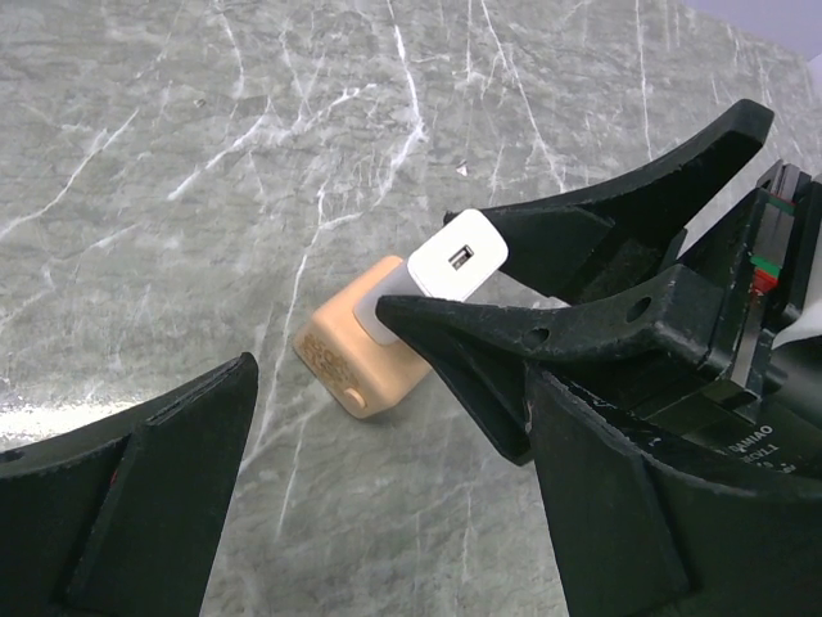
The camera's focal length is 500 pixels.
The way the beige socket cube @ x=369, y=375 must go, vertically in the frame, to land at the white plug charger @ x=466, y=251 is up.
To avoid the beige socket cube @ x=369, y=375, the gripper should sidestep right.
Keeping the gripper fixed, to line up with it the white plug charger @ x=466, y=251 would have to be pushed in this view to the left.
